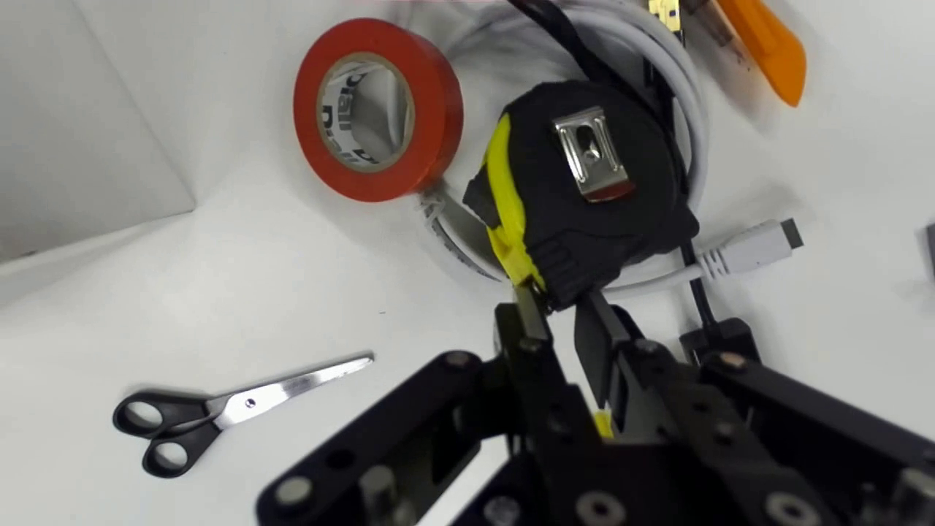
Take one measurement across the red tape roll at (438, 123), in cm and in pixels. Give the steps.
True size ~ 6.7 cm
Opposite edges: (293, 110), (462, 110)
Apparent size = 462 - 293 = 169 px
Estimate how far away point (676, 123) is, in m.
0.203
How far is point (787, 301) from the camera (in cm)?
21.9
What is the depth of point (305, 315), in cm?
24.5
